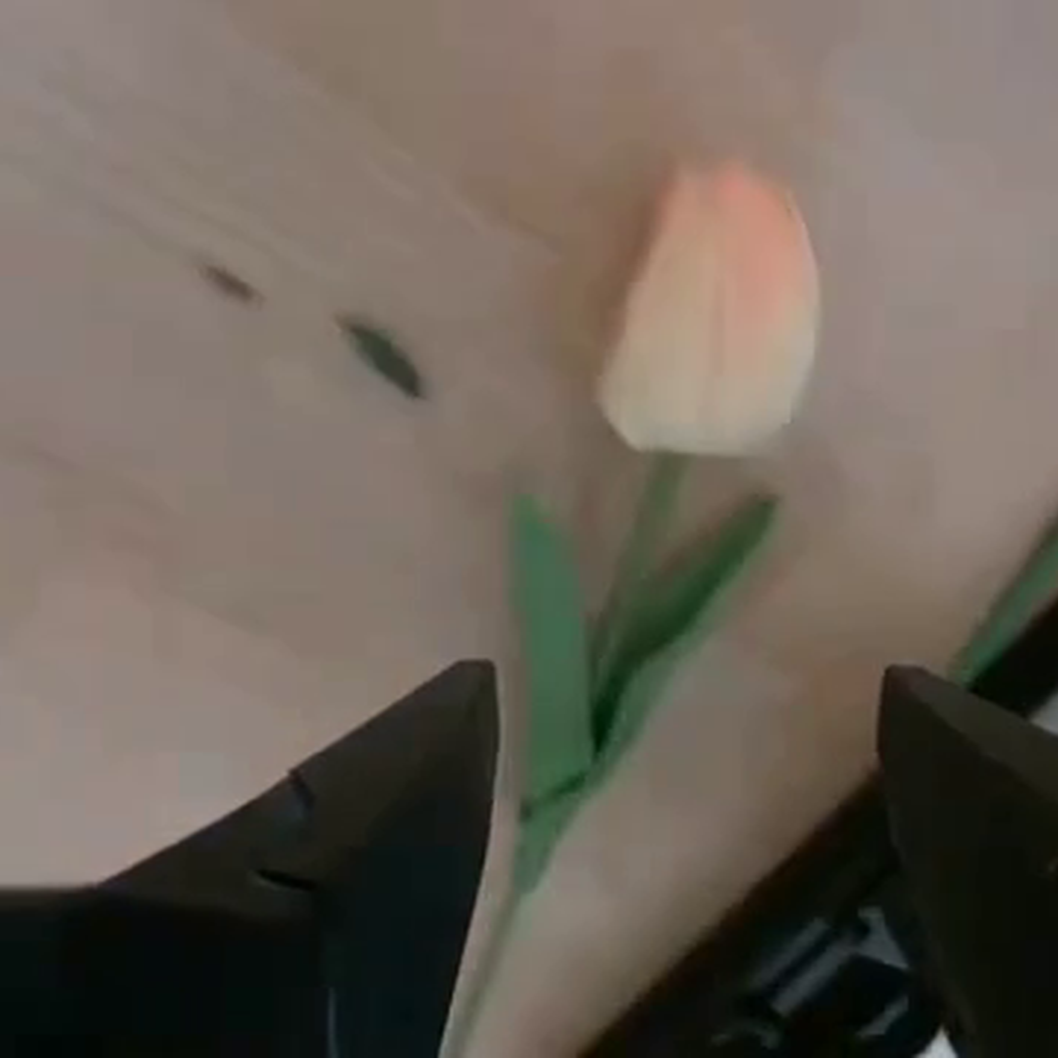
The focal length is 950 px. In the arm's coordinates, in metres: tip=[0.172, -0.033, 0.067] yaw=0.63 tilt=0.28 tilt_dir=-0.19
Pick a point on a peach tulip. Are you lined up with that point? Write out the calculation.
Peach tulip: at (730, 368)
Going straight down, the gripper lands at: (577, 402)
Offset right in the image ≈ 0.024 m
Offset up in the image ≈ 0.010 m
Image right, in the arm's axes = (cos(yaw), sin(yaw)) = (cos(0.63), sin(0.63)) = (0.808, 0.589)
Image up, in the arm's axes = (-sin(yaw), cos(yaw)) = (-0.589, 0.808)
Move = offset right × image right + offset up × image up = 0.024 × (0.808, 0.589) + 0.010 × (-0.589, 0.808) = (0.014, 0.022) m
Goal = tip + move = (0.172, -0.033) + (0.014, 0.022) = (0.186, -0.011) m
Length of the move = √(0.014² + 0.022²) = 0.026 m
Lined up (within 0.02 m)? 0.026 ≥ 0.02, so no
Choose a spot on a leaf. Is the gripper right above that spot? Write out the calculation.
Leaf: at (548, 592)
Going straight down, the gripper lands at: (577, 402)
Offset right in the image ≈ -0.007 m
Offset up in the image ≈ -0.043 m
Image right, in the arm's axes = (cos(yaw), sin(yaw)) = (cos(0.63), sin(0.63)) = (0.808, 0.589)
Image up, in the arm's axes = (-sin(yaw), cos(yaw)) = (-0.589, 0.808)
Move = offset right × image right + offset up × image up = -0.007 × (0.808, 0.589) + (-0.043) × (-0.589, 0.808) = (0.020, -0.039) m
Goal = tip + move = (0.172, -0.033) + (0.020, -0.039) = (0.192, -0.072) m
Length of the move = √(0.020² + (-0.039)²) = 0.044 m
Lined up (within 0.02 m)? 0.044 ≥ 0.02, so no
